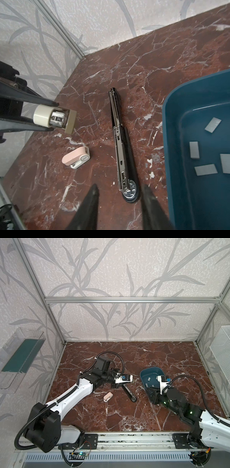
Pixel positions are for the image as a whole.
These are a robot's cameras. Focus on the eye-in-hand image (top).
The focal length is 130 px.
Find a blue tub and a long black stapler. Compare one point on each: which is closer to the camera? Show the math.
Blue tub: at (169, 129), depth ≈ 21.6 cm
Long black stapler: at (123, 143), depth ≈ 28.1 cm
Depths: 21.6 < 28.1
Closer: blue tub
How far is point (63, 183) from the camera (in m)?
0.344
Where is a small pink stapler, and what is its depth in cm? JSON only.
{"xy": [75, 157], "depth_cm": 32.4}
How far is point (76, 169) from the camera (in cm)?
34.7
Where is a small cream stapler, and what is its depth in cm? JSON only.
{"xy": [53, 119], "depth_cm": 14.0}
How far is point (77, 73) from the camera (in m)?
0.702
